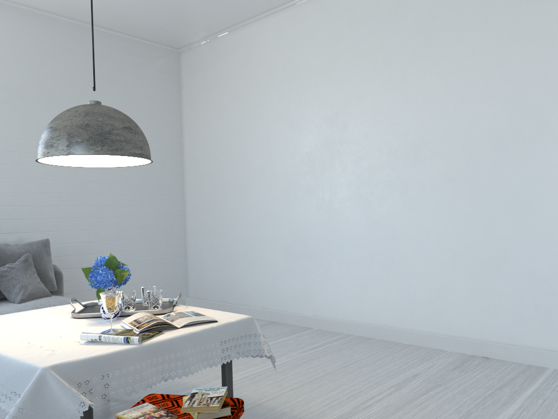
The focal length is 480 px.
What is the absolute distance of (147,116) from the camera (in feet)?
21.5

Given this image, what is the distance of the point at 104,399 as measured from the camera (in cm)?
199

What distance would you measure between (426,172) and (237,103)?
272cm

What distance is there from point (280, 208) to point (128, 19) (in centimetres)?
292

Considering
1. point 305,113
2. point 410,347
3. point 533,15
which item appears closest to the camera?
point 533,15

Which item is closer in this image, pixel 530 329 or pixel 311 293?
pixel 530 329

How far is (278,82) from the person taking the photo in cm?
567

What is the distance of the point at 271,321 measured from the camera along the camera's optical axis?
5.81 metres

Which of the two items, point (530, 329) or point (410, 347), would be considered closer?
point (530, 329)

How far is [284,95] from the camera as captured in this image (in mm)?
5615

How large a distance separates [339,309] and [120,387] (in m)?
3.42

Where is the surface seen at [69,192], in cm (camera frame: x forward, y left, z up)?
(573, 248, 30)

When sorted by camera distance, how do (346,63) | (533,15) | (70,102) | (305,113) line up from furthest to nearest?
(70,102), (305,113), (346,63), (533,15)

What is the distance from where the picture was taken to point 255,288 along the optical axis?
19.7 feet

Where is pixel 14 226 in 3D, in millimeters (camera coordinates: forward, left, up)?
(5275, 2882, -92)

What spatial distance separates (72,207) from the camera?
5.75 m

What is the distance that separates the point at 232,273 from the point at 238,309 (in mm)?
469

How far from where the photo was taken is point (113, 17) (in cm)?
574

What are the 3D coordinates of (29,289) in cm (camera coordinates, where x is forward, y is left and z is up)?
(454, 234, -67)

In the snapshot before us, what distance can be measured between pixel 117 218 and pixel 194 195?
1111 millimetres

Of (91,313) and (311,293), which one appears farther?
(311,293)

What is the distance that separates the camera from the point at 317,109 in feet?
17.4

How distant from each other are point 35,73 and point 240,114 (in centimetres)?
238
